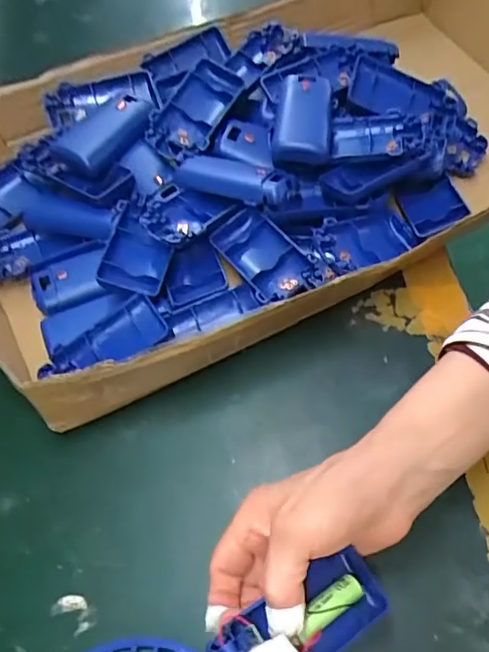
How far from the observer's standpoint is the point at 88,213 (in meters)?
0.478

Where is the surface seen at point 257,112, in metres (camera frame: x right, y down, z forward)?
(0.016, -0.186, 0.520)

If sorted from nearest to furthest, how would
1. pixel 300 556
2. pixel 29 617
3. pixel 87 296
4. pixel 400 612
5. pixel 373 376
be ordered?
1. pixel 300 556
2. pixel 400 612
3. pixel 29 617
4. pixel 373 376
5. pixel 87 296

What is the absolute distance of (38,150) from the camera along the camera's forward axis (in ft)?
1.723

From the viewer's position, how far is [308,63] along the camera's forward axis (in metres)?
0.506

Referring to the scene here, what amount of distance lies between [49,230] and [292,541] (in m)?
0.351

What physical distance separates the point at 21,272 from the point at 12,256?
27mm

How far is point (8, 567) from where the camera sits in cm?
34.1

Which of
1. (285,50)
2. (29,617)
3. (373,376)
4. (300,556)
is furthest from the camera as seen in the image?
(285,50)

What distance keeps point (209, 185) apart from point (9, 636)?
0.339m

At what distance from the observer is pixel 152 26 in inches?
39.24

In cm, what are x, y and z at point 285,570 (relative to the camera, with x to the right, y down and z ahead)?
(1.8, 11.1, 23.2)

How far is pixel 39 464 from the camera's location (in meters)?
0.376

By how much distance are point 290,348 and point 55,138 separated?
11.47 inches

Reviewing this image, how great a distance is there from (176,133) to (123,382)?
24.7cm

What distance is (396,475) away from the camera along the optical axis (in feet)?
0.814

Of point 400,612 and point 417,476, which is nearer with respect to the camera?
point 417,476

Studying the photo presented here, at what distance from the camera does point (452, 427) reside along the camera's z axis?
0.265m

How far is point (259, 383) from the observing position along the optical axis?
377 millimetres

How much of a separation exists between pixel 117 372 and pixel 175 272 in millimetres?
117

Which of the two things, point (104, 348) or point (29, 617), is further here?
point (104, 348)

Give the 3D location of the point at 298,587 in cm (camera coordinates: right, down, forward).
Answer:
(2.4, 12.1, 23.3)

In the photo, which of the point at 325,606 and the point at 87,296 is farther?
the point at 87,296
